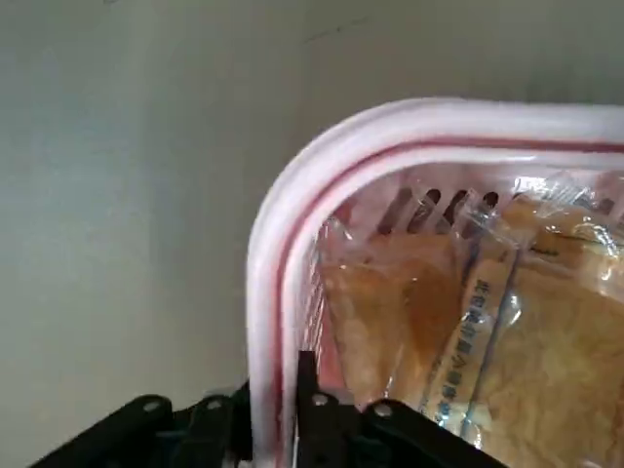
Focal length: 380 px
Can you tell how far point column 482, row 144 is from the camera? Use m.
0.093 m

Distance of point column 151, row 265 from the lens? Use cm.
25.9 cm

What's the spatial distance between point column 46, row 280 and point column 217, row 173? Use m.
0.149 m

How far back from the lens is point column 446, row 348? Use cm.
14.9 cm

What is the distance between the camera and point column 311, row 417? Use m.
0.101 m

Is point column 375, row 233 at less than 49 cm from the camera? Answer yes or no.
yes

